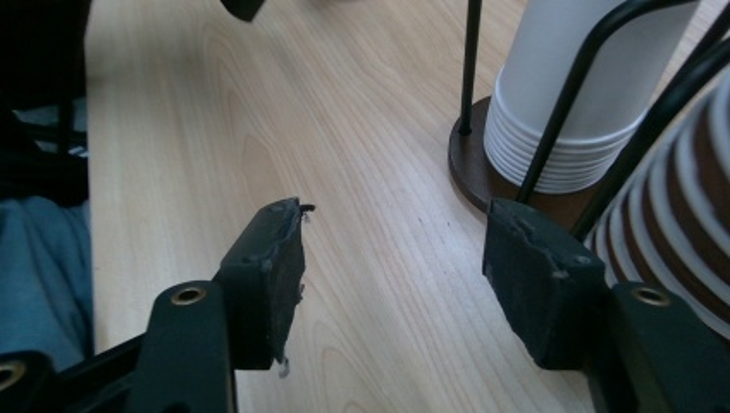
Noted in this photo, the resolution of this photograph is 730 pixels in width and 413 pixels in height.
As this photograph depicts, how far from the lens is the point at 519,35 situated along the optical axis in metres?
0.175

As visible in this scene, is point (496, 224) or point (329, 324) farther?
point (329, 324)

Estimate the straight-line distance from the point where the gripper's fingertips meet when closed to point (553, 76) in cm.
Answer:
10.8

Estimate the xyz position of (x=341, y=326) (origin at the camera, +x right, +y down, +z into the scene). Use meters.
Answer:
(-0.012, 0.066, 0.207)

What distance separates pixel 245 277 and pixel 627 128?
190 mm

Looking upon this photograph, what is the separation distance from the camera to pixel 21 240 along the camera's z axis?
0.254 metres

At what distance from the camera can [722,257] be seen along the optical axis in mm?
95

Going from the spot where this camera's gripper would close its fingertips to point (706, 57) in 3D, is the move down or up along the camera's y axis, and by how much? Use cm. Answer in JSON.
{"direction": "up", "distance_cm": 4.9}

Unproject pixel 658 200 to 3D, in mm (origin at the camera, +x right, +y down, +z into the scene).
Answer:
(90, -2, 114)

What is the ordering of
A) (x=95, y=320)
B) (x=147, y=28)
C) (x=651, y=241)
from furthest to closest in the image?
1. (x=147, y=28)
2. (x=95, y=320)
3. (x=651, y=241)

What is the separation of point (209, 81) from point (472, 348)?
30.3 centimetres

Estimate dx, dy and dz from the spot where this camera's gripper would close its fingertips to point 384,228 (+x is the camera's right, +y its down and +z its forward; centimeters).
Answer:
(0.4, 0.7, 12.2)

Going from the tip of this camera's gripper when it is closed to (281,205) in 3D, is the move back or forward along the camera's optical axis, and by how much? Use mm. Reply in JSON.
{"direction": "back", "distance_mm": 18}

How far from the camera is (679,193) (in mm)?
106

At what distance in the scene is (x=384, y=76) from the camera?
306mm

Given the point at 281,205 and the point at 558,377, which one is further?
the point at 558,377

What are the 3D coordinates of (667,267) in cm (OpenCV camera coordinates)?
(9.2, 1.9, 11.2)

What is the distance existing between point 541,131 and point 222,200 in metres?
0.205

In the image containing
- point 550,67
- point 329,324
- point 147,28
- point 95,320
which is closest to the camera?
point 550,67

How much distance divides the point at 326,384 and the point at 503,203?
14.5 cm

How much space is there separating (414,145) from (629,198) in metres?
0.151

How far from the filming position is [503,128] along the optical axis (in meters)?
0.203

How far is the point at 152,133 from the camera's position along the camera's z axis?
0.308 m

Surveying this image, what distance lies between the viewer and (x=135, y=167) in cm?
29.1

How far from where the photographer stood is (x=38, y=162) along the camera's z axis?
312mm

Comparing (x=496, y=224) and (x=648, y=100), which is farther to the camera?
(x=648, y=100)

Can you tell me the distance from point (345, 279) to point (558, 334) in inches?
6.20
